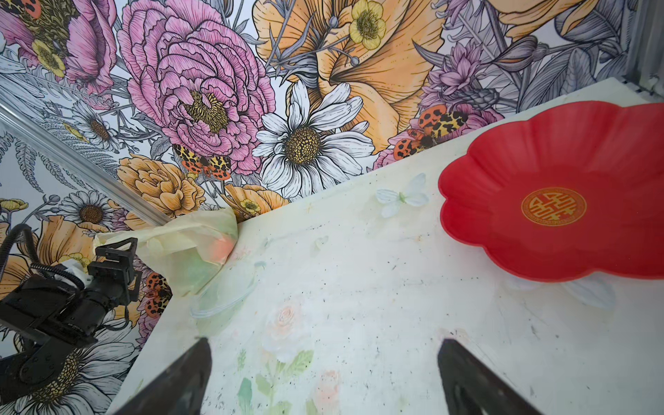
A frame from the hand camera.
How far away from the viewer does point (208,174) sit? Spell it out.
sixty-seven centimetres
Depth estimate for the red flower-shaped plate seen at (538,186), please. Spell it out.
thirty-two centimetres
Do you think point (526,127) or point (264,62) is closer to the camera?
point (526,127)
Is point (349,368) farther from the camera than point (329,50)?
no
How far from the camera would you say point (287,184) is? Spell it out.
sixty-five centimetres
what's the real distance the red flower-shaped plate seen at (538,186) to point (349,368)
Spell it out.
thirty-five centimetres
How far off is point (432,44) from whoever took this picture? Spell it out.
thirty-eight centimetres
